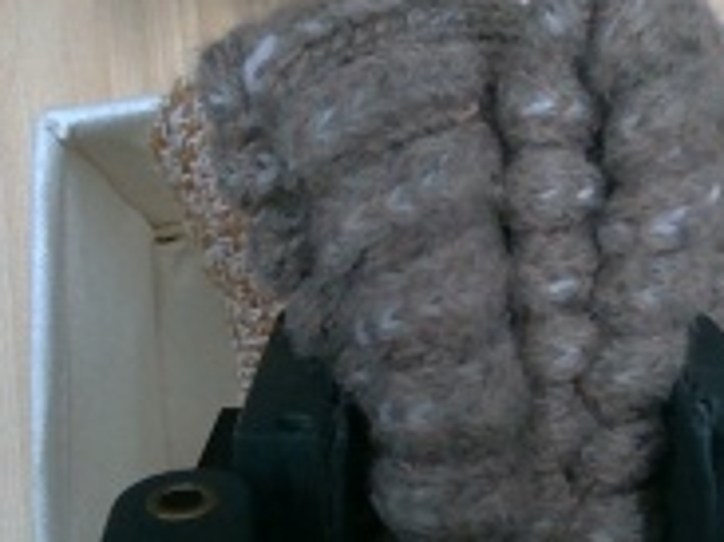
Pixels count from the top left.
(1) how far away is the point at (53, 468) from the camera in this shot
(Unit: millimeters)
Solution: About 163 mm
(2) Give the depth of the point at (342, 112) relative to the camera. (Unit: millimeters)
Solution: About 79 mm
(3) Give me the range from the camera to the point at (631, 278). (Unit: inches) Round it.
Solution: About 3 in
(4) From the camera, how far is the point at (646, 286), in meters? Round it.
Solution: About 0.08 m
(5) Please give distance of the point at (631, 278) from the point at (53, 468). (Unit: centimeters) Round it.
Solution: About 13 cm
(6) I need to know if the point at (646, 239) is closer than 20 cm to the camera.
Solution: Yes
